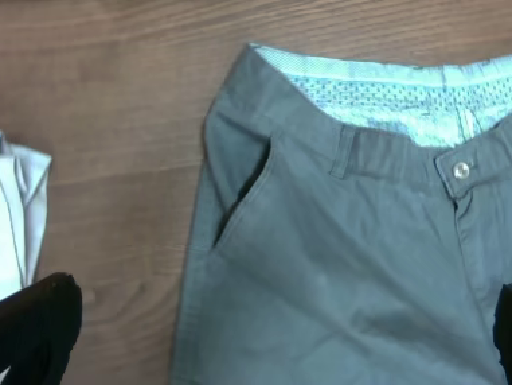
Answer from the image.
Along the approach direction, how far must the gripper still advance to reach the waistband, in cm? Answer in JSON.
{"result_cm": 28.2}
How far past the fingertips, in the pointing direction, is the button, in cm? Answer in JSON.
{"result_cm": 28.1}
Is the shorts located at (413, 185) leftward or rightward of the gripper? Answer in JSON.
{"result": "right"}
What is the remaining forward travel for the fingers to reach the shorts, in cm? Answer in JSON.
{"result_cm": 26.8}
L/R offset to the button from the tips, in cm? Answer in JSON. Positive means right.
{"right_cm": 15.7}
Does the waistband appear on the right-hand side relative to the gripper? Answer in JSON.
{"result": true}
